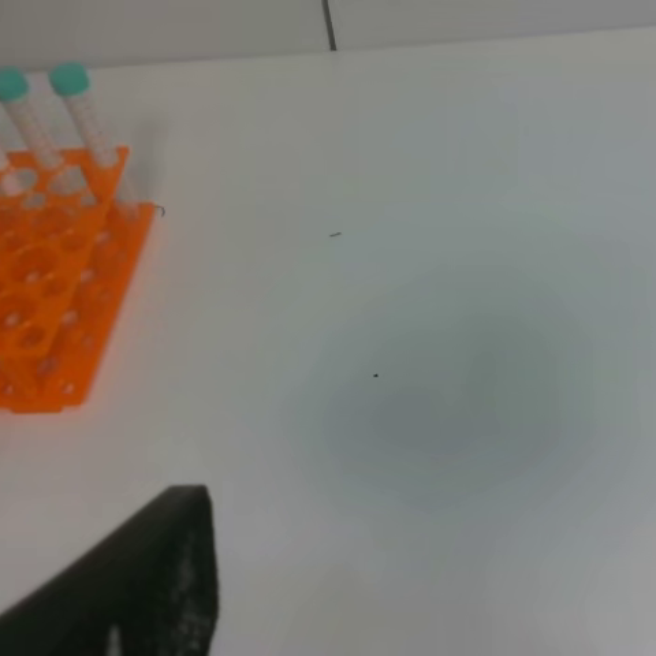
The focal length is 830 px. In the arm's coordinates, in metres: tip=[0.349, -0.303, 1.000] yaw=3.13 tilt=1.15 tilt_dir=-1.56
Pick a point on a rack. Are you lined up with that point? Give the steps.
Rack: pixel (47, 308)
Going straight down, the gripper lands: below the picture
Gap right in the picture ≈ -0.209 m
Gap up in the picture ≈ 0.257 m
Picture right, in the arm's axes = (cos(yaw), sin(yaw)) = (cos(3.13), sin(3.13)) = (-1.000, 0.012)
Picture up, in the arm's axes = (-sin(yaw), cos(yaw)) = (-0.012, -1.000)
Move = gap right * picture right + gap up * picture up = -0.209 * (-1.000, 0.012) + 0.257 * (-0.012, -1.000) = (0.206, -0.260) m
New position = tip + move = (0.349, -0.303) + (0.206, -0.260) = (0.555, -0.563) m
Length of the move = sqrt(0.206^2 + (-0.260)^2) = 0.332 m
Lined up (within 0.02 m)? 0.332 >= 0.02, so no
